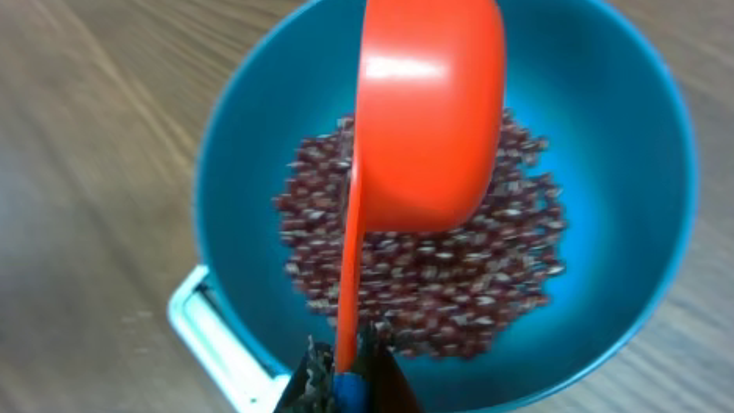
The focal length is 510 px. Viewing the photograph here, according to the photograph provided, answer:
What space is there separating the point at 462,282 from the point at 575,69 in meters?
0.093

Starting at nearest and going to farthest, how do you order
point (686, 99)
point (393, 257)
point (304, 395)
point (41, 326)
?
1. point (304, 395)
2. point (393, 257)
3. point (686, 99)
4. point (41, 326)

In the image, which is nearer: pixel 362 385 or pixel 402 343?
pixel 362 385

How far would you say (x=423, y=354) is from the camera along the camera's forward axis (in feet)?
0.659

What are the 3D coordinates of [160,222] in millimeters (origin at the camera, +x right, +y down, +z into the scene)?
(-126, 10, 308)

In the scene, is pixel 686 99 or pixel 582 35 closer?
pixel 582 35

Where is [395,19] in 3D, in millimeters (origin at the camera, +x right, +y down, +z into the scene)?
(5, -36, 97)

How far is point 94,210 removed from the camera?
0.322 metres

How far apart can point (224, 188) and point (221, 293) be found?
0.154 ft

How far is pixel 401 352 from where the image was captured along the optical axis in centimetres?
20.2

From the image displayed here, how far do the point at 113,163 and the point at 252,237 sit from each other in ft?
0.573

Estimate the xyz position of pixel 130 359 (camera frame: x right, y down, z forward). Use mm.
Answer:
(-131, 84, 283)

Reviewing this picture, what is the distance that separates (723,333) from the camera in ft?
0.735

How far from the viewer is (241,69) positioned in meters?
0.202

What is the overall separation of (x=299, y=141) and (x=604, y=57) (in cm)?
13.3

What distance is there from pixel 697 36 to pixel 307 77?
0.214m

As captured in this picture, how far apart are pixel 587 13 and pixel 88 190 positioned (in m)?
0.307

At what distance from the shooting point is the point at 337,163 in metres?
0.230

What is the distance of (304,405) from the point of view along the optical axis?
68mm

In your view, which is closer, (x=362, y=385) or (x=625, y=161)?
(x=362, y=385)

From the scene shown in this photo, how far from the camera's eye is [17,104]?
372mm

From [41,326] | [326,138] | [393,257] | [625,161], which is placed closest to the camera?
[625,161]

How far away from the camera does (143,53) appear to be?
35.9cm
